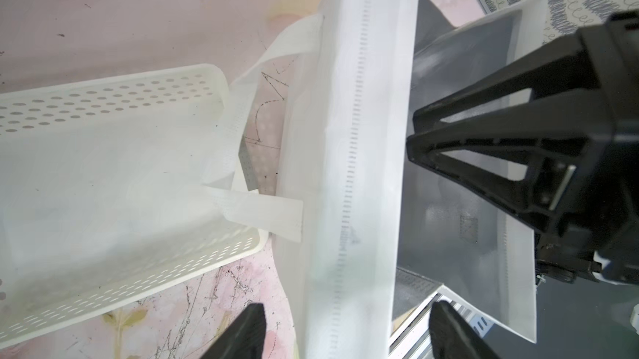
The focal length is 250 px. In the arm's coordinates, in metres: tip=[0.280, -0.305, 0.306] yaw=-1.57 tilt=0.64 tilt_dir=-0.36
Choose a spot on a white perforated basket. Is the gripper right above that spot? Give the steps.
White perforated basket: at (113, 226)
Going straight down, the gripper lands at: (336, 298)
Offset right in the picture ≈ -0.234 m
Offset up in the picture ≈ 0.019 m
Picture right, in the arm's axes = (cos(yaw), sin(yaw)) = (cos(-1.57), sin(-1.57)) = (0.001, -1.000)
Picture up, in the arm's axes = (-sin(yaw), cos(yaw)) = (1.000, 0.001)
Move = offset right × picture right + offset up × picture up = -0.234 × (0.001, -1.000) + 0.019 × (1.000, 0.001) = (0.019, 0.234) m
Target = tip + move = (0.280, -0.305) + (0.019, 0.234) = (0.299, -0.071) m
Length of the move = √(0.019² + 0.234²) = 0.235 m
Lined up (within 0.02 m)? 0.235 ≥ 0.02, so no
